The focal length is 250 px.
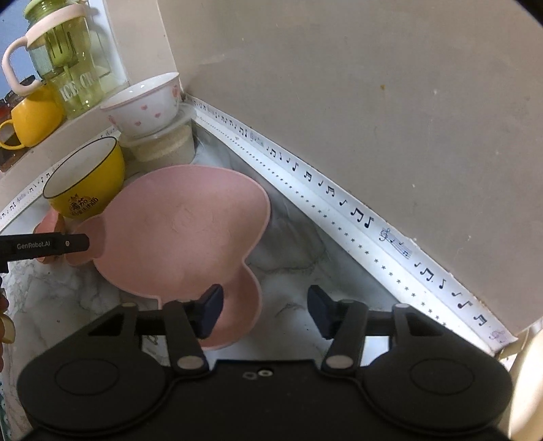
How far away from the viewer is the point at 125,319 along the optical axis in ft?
0.240

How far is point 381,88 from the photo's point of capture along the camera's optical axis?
8.6 centimetres

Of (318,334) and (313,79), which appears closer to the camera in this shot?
(313,79)

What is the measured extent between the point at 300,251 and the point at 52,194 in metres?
0.329

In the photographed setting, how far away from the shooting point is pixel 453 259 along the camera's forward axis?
97mm

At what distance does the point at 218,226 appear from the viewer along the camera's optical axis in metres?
0.244

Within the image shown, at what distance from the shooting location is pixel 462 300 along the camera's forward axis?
0.322 ft

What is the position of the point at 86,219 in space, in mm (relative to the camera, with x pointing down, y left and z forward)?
(-13, 224, 256)

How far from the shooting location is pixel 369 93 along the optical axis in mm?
93

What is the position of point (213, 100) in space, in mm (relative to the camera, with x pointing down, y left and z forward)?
(-152, 61, 264)

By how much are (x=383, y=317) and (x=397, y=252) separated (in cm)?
6.4

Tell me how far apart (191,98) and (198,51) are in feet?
0.353

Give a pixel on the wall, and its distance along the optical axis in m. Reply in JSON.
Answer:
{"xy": [373, 102], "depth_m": 0.095}

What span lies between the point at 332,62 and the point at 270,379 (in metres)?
0.129

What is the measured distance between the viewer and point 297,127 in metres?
0.158

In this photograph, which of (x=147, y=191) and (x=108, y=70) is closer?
(x=147, y=191)

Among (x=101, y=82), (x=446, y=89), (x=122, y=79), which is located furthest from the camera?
(x=122, y=79)

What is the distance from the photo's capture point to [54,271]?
0.803 ft
